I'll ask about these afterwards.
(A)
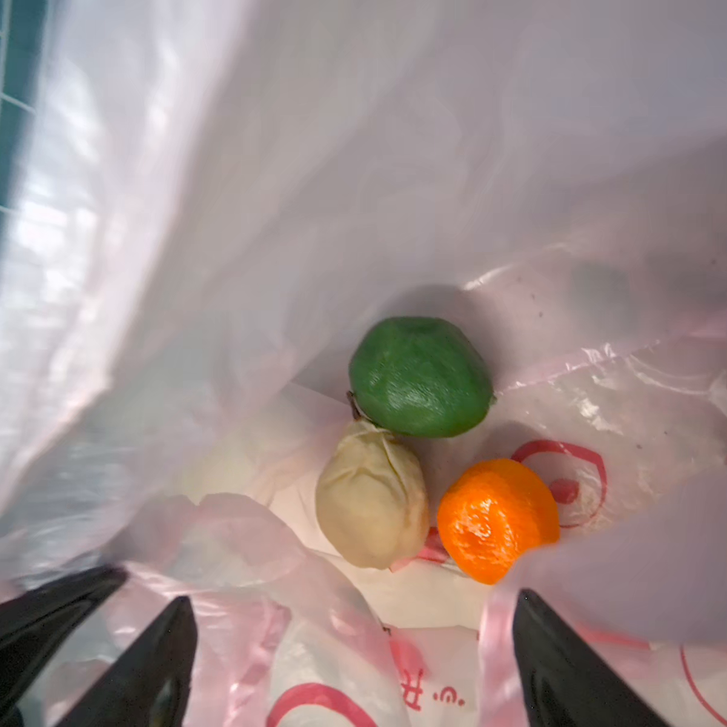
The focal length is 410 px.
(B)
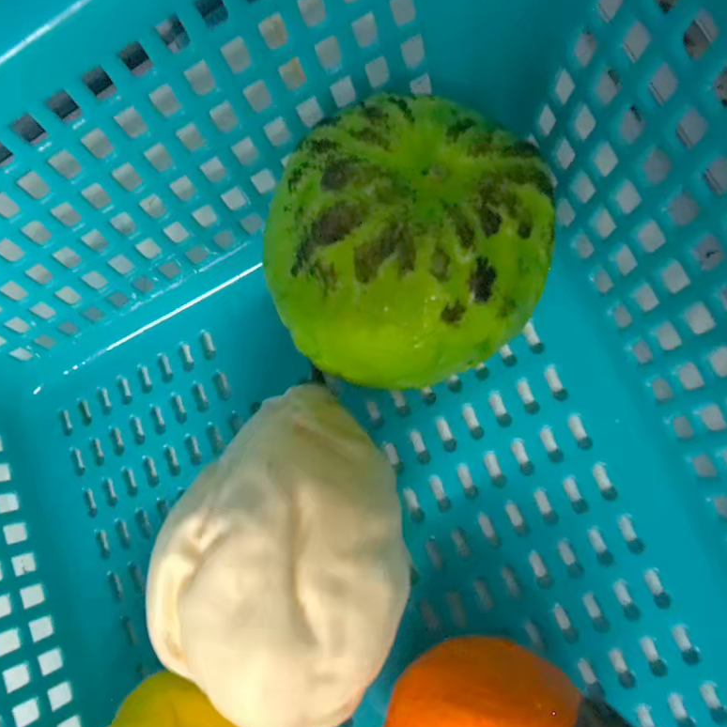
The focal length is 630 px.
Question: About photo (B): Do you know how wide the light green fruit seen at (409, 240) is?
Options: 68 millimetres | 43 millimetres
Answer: 68 millimetres

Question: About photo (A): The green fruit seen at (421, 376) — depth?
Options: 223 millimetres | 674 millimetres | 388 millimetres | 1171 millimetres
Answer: 223 millimetres

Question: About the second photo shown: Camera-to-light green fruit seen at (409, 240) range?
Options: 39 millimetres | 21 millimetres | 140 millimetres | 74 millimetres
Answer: 140 millimetres

